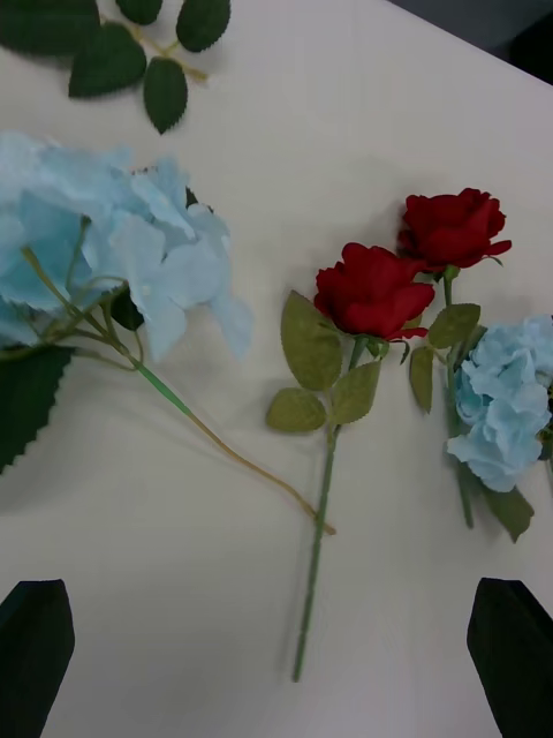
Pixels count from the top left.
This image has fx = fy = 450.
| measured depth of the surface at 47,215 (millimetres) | 185 |
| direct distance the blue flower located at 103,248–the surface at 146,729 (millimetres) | 276 |
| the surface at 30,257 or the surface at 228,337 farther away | surface at 228,337 |
